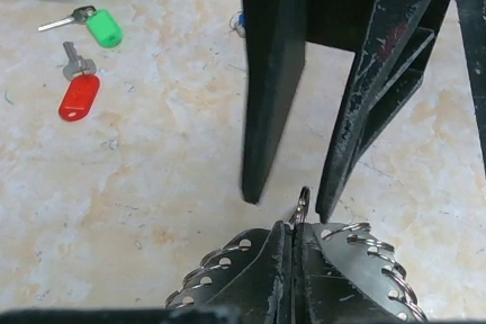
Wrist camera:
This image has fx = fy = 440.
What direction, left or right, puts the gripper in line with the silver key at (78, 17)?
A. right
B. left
B

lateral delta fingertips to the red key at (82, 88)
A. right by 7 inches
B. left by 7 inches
B

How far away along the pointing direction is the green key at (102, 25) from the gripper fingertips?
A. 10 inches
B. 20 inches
A

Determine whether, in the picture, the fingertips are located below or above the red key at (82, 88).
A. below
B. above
A

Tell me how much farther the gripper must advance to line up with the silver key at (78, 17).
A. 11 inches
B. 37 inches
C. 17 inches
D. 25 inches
A

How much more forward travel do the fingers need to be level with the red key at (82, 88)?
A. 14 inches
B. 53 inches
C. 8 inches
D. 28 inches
C

